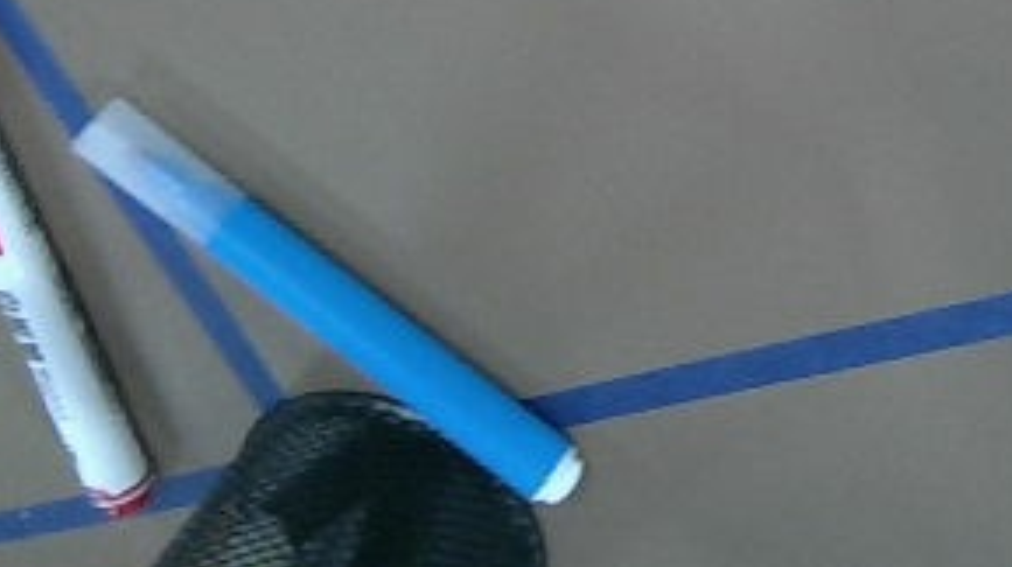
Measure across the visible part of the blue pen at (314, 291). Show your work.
Physical size ≈ 13.4 cm
Edge pixels: (92, 121), (573, 489)
Size in the image = sqrt((573 - 92)^2 + (489 - 121)^2) = 606 px
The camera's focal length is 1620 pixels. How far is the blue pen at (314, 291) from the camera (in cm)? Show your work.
Depth = focal length * physical size / size in the image = 1620 * 13.4 / 606 = 35.8 cm
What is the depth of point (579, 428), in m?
0.370
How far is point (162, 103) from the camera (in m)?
0.359
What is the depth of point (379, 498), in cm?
36.4
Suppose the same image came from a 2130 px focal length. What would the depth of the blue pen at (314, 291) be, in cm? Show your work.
Depth = focal length * physical size / size in the image = 2130 * 13.4 / 606 = 47.1 cm
